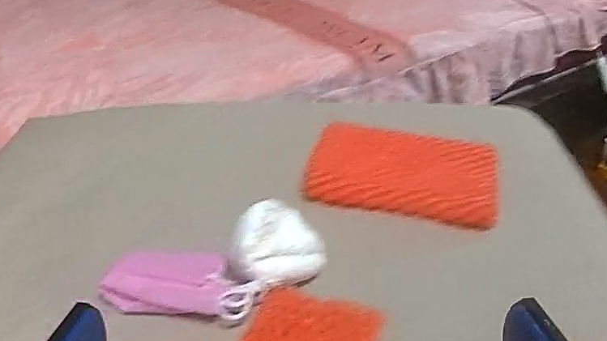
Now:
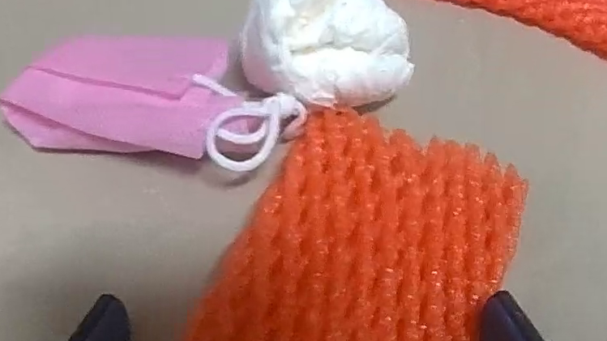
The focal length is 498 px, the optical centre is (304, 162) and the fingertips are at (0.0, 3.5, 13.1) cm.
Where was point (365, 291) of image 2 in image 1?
out of view
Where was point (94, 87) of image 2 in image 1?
[154, 280]
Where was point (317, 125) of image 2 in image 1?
[270, 296]
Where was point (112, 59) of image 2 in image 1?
[162, 265]
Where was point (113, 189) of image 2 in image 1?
[168, 332]
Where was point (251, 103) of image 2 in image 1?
[238, 286]
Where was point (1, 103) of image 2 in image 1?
[100, 287]
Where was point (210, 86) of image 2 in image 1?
[216, 280]
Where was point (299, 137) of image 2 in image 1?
[262, 302]
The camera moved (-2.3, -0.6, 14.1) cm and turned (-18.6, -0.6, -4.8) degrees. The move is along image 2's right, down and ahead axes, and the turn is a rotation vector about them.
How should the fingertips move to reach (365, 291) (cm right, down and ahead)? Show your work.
Same point in image 1: out of view, so can't triangulate
Depth by eye ≈ 11.0 cm
Right of the camera = (x - centre x) · depth / focal length = (365 - 304) · 11.0 / 498 = 1.3 cm
Down from the camera = (y - centre y) · depth / focal length = (291 - 162) · 11.0 / 498 = 2.8 cm
Offset = (right, down, depth) - fingertips = (1.3, 2.8, 11.0) - (0.0, 3.5, 13.1) = (1.3, -0.7, -2.1) cm
Between the fingers? maybe
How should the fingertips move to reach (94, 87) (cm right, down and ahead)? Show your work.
Same point in image 1: (154, 280)
Lens distortion: large, but it has little effect on this depth
Without the rotation = (154, 280) rotated by (18.6, 0.6, 4.8) degrees = (160, 104)
Parallax in x = 160 - 94 = 66 px
Pixels from centre = 160 - 304 = -144 px
Depth = (focal length · move right - pixels from centre · move ahead) / parallax = (498 · (-2.3) - (-144) · 14.1) / 66 = (-1145.4 - (-2030.4)) / 66 = 885 / 66 = 13.4 cm
Right of the camera ≈ -6.0 cm
Down from the camera ≈ -2.2 cm
Offset = (right, down, depth) - fingertips = (-6.0, -2.2, 13.4) - (0.0, 3.5, 13.1) = (-6.0, -5.7, 0.3) cm
Between the fingers? no
